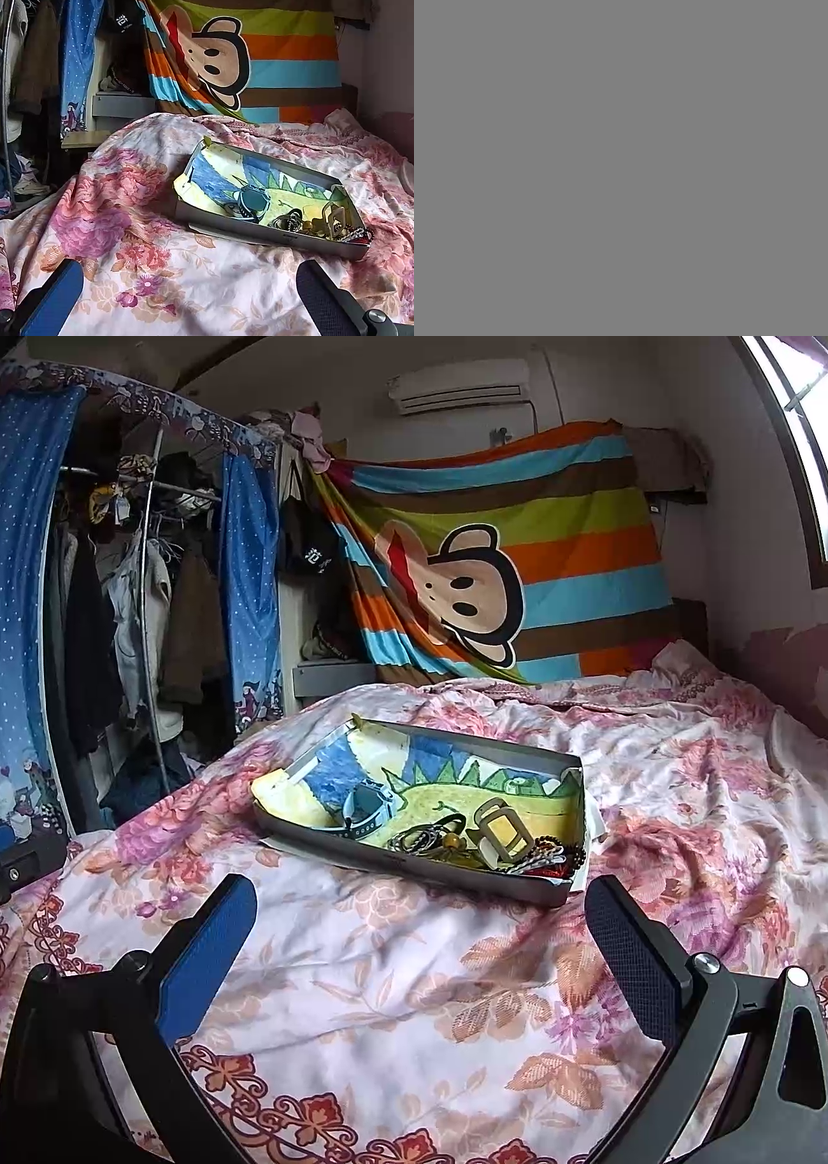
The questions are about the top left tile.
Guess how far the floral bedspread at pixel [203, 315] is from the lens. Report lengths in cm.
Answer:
23.0 cm.
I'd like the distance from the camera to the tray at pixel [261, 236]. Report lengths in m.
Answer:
0.379 m or so.
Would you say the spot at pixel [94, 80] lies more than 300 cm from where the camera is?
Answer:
no
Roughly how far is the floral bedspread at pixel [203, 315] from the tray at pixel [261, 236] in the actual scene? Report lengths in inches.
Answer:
It comes to 7.0 in.
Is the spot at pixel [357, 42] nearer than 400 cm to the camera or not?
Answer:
yes
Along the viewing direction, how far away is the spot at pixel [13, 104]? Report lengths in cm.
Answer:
Maybe 74.2 cm.
